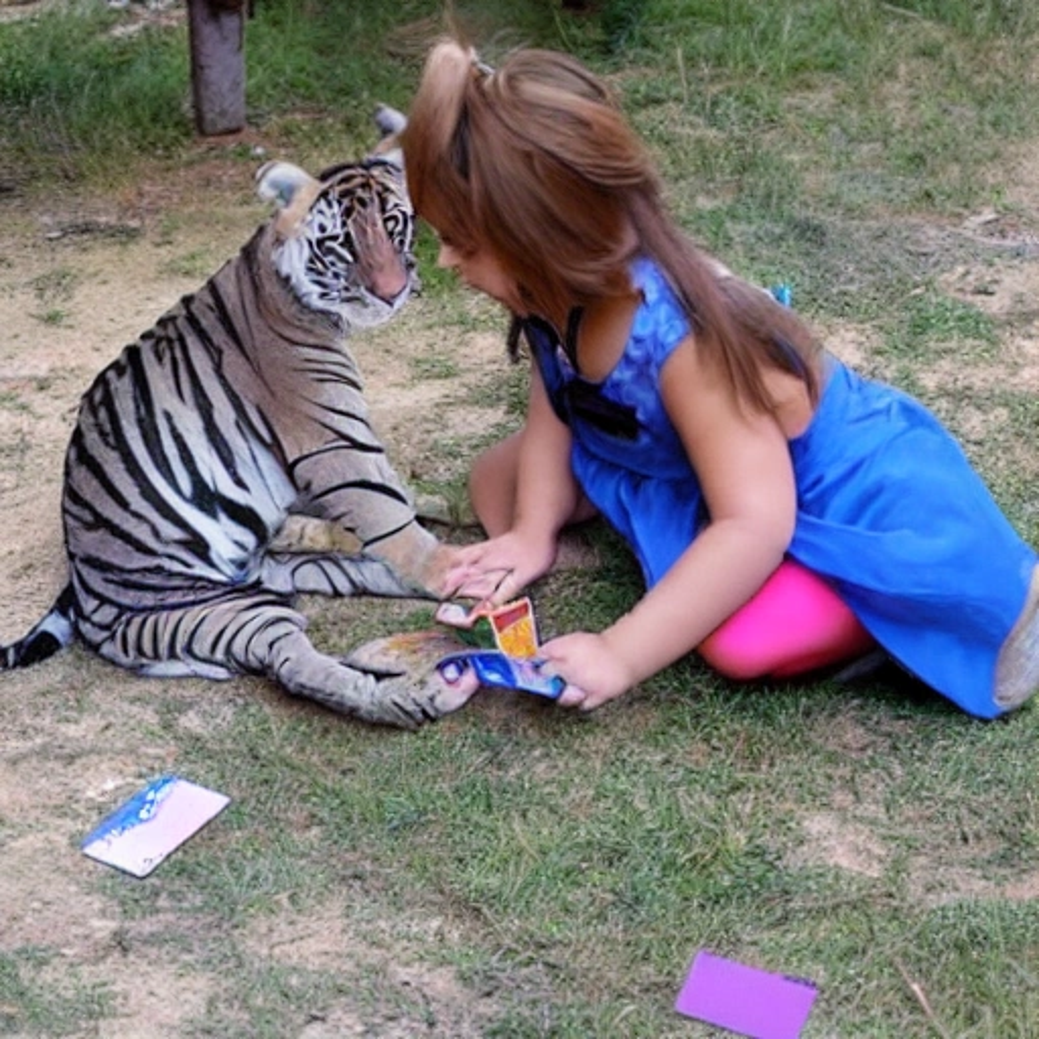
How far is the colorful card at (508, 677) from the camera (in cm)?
294.9
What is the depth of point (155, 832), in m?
2.90
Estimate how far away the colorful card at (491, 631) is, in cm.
317.2
